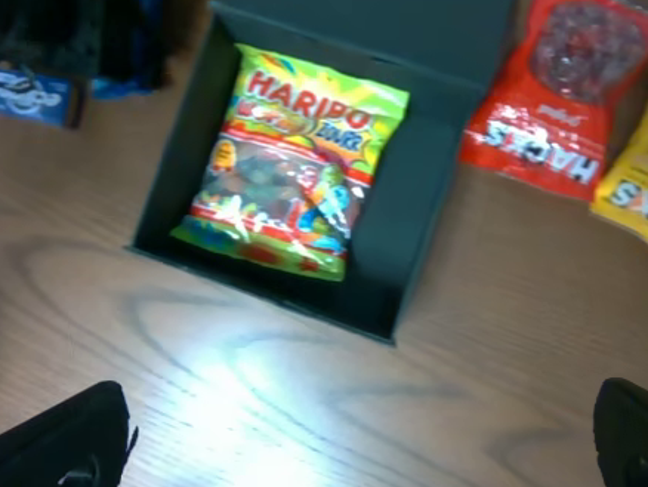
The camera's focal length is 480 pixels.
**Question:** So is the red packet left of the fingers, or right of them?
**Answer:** Right.

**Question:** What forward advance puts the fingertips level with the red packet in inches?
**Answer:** 11.9 inches.

